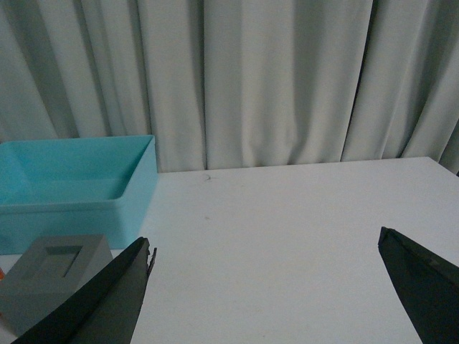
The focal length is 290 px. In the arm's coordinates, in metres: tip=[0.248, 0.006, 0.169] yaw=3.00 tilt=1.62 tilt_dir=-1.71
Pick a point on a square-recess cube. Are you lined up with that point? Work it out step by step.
Square-recess cube: pixel (49, 280)
Going straight down, the gripper lands: below the picture
Gap right in the picture ≈ -0.215 m
Gap up in the picture ≈ 0.145 m
Picture right, in the arm's axes = (cos(yaw), sin(yaw)) = (cos(3.00), sin(3.00)) = (-0.990, 0.141)
Picture up, in the arm's axes = (-sin(yaw), cos(yaw)) = (-0.141, -0.990)
Move = gap right × picture right + gap up × picture up = -0.215 × (-0.990, 0.141) + 0.145 × (-0.141, -0.990) = (0.192, -0.174) m
New position = tip + move = (0.248, 0.006) + (0.192, -0.174) = (0.440, -0.168) m
Distance to move = √(0.192² + (-0.174)²) = 0.259 m
Lined up (within 0.02 m)? 0.259 ≥ 0.02, so no
